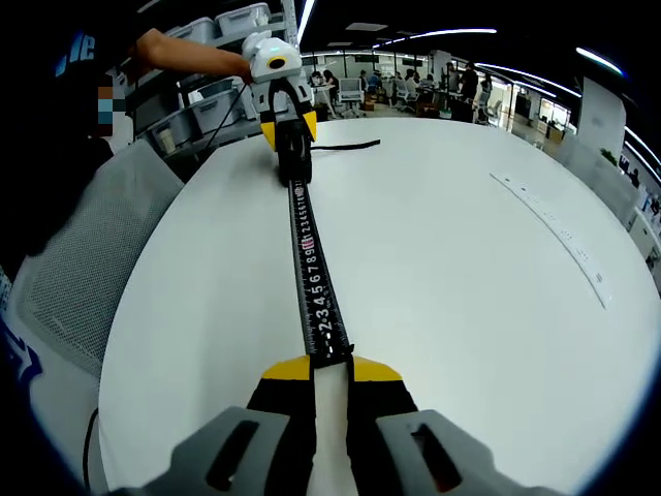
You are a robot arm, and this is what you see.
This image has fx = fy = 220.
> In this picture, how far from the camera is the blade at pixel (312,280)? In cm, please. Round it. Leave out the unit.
16
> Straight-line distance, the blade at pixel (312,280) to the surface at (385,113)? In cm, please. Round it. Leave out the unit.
482
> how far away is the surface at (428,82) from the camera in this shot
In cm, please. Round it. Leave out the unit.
349
